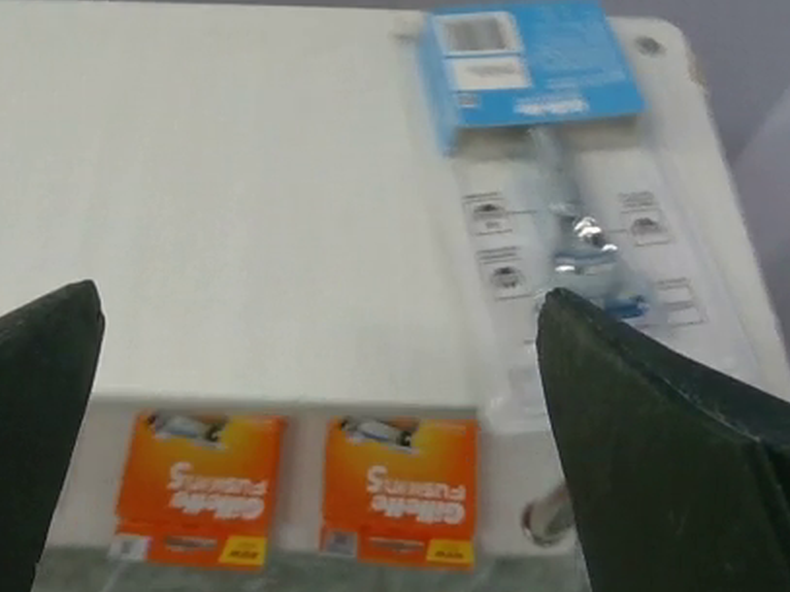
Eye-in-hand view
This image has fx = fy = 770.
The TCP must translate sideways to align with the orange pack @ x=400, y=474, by 0.044m right.
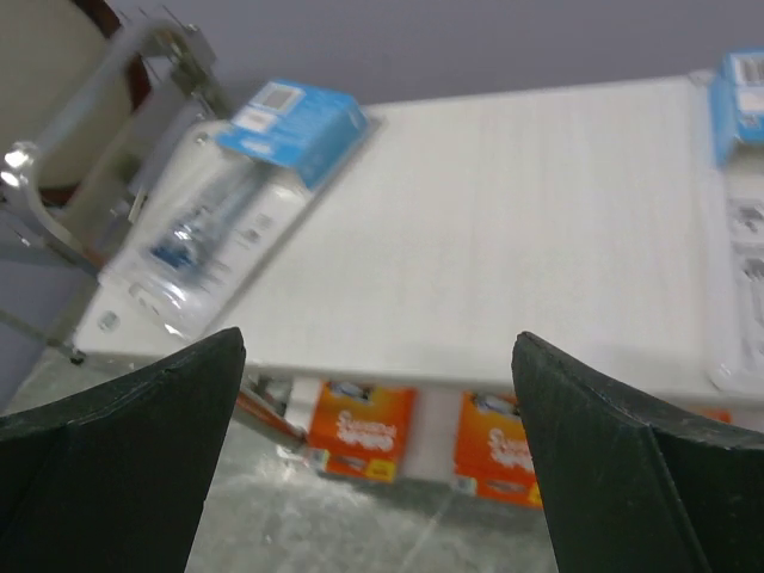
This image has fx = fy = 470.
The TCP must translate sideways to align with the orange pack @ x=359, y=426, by 0.028m left.
